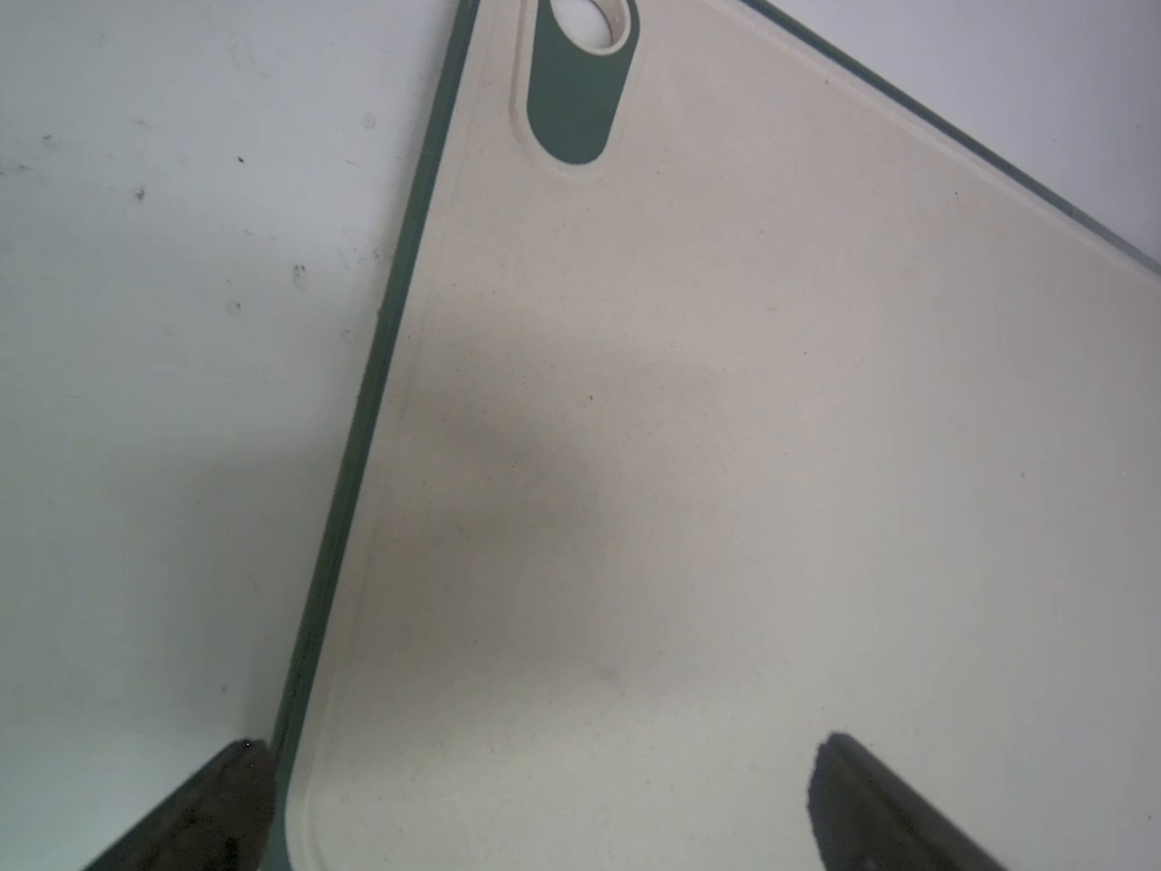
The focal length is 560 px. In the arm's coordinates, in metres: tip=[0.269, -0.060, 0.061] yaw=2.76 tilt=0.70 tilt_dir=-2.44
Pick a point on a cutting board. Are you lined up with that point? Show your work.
Cutting board: at (779, 471)
Spot straight below the gripper: (474, 684)
Error right in the picture ≈ 0.100 m
Error up in the picture ≈ 0.054 m
Picture right, in the arm's axes = (cos(yaw), sin(yaw)) = (cos(2.76), sin(2.76)) = (-0.928, 0.372)
Picture up, in the arm's axes = (-sin(yaw), cos(yaw)) = (-0.372, -0.928)
Move = error right · picture right + error up · picture up = 0.100 · (-0.928, 0.372) + 0.054 · (-0.372, -0.928) = (-0.113, -0.013) m
New position = tip + move = (0.269, -0.060) + (-0.113, -0.013) = (0.156, -0.073) m
Distance to move = √((-0.113)² + (-0.013)²) = 0.114 m
Lined up (within 0.02 m)? 0.114 ≥ 0.02, so no
